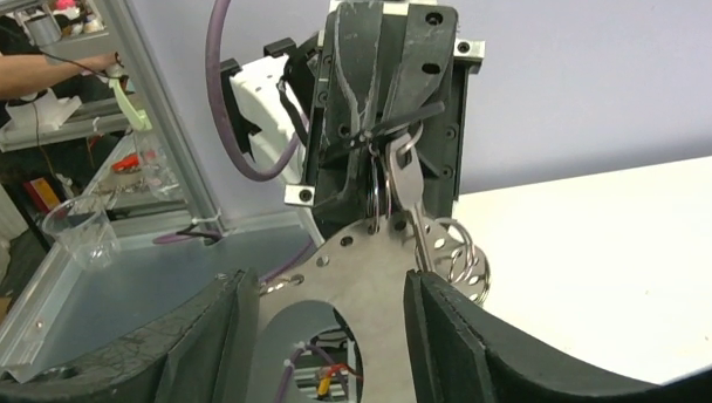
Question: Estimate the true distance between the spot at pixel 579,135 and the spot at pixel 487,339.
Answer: about 27.7 inches

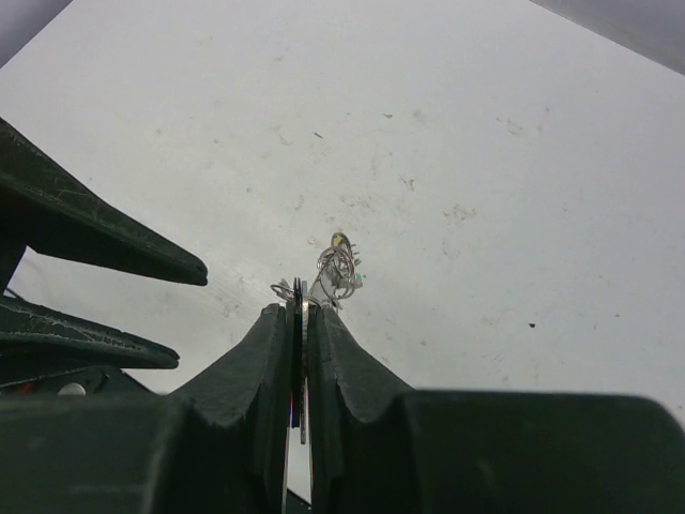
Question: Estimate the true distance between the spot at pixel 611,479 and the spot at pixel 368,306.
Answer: about 18.8 inches

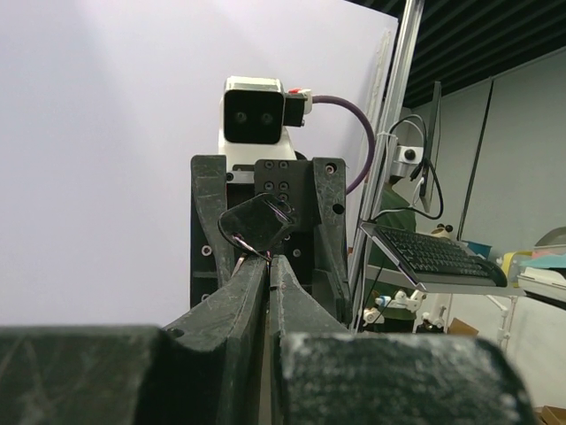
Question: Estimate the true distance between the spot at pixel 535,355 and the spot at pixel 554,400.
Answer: about 10.5 inches

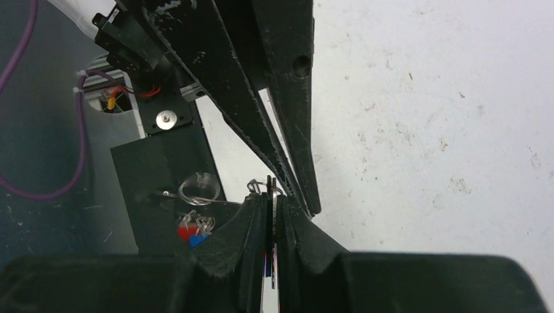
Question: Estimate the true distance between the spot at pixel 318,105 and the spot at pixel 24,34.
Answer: about 18.0 inches

